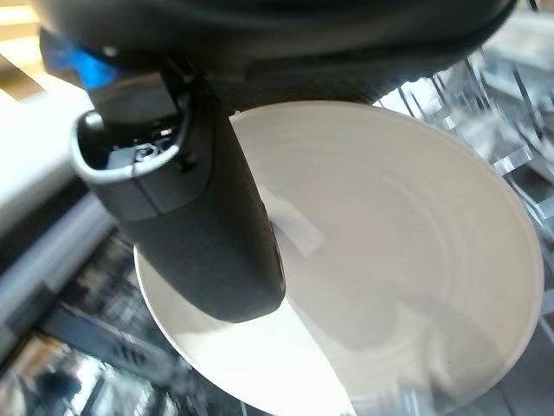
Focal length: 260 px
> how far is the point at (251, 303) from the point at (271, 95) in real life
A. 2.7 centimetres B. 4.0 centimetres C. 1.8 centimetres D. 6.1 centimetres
D.
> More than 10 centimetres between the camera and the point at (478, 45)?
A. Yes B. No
B.
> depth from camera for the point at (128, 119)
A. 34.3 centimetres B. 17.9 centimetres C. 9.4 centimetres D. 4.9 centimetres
D.
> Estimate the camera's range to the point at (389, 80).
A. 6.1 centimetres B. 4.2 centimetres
A.
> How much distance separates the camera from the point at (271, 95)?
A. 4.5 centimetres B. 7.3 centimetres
B.
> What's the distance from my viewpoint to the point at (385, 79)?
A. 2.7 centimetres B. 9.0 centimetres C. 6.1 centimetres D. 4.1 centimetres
C.
